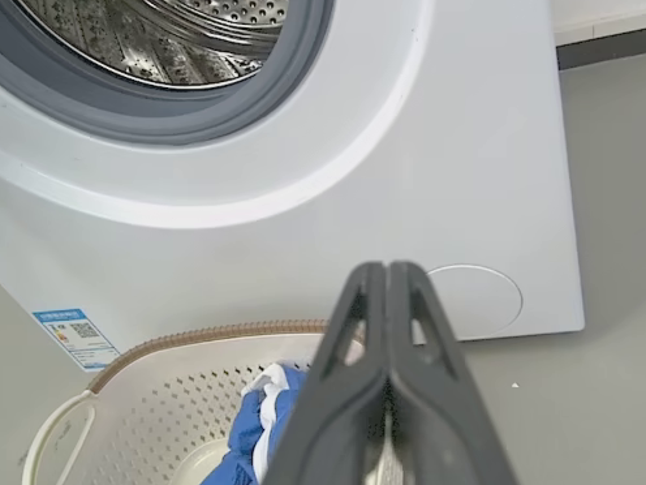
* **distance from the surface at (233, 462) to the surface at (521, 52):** 16.4 in.
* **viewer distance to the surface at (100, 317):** 29.4 in.
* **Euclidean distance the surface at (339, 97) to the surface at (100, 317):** 15.9 in.
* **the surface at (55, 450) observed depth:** 29.4 in.
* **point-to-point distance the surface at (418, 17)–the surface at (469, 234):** 7.8 in.
